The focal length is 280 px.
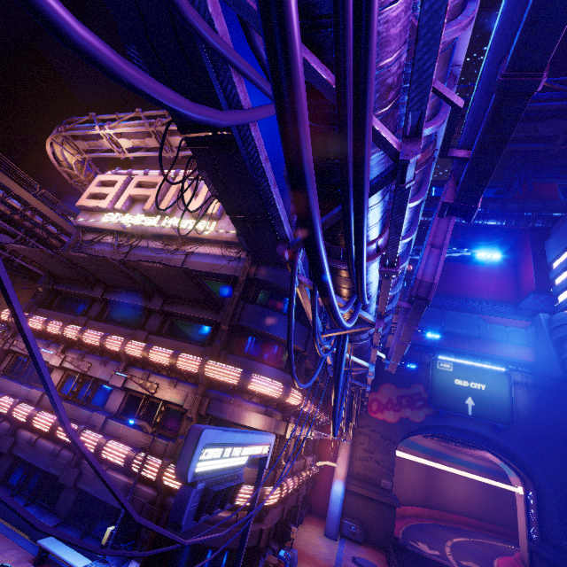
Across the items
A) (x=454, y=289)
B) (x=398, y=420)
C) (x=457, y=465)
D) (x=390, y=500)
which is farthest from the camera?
(x=457, y=465)

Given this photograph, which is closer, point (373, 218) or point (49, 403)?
point (373, 218)

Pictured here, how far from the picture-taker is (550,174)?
47.6 metres

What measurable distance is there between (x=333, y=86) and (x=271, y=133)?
164 inches

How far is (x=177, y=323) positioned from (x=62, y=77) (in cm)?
9065

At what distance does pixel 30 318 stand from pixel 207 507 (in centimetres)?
1986

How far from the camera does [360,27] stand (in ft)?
4.88

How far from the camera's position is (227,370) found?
46.2 ft

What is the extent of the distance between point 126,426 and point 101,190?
1770 cm

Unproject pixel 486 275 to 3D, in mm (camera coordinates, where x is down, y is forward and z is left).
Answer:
(-1229, 46281, -33192)

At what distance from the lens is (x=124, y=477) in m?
13.4

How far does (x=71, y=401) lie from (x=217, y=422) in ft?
29.9

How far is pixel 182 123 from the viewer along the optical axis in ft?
31.8

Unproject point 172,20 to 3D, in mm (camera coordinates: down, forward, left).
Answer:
(-6569, 7090, 2781)

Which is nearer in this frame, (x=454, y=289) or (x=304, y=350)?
(x=304, y=350)

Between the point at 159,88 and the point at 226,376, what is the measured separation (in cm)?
1378

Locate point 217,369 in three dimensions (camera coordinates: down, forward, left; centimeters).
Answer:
(430, 1410, 328)

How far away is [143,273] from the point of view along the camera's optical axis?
15.3 meters

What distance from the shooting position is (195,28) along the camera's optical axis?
87.8 inches

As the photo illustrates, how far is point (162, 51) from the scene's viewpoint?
25.5 feet

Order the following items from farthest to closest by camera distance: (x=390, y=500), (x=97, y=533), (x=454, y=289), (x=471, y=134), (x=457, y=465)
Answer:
(x=457, y=465) → (x=454, y=289) → (x=390, y=500) → (x=97, y=533) → (x=471, y=134)

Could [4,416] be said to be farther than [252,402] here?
Yes

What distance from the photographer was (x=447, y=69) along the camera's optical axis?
498 centimetres
